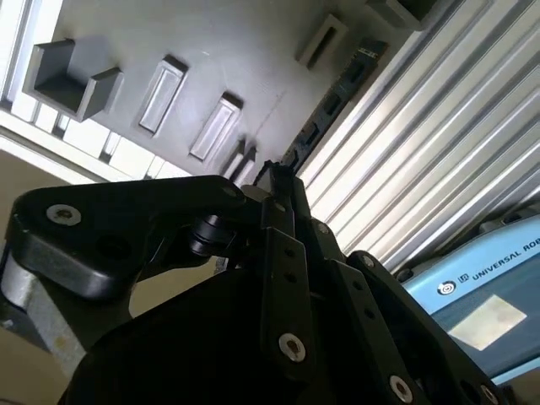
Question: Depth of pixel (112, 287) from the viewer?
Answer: 0.067 m

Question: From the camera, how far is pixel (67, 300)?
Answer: 0.066 m

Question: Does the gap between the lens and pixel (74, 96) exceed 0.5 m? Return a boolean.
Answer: false

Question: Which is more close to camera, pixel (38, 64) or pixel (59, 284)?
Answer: pixel (59, 284)

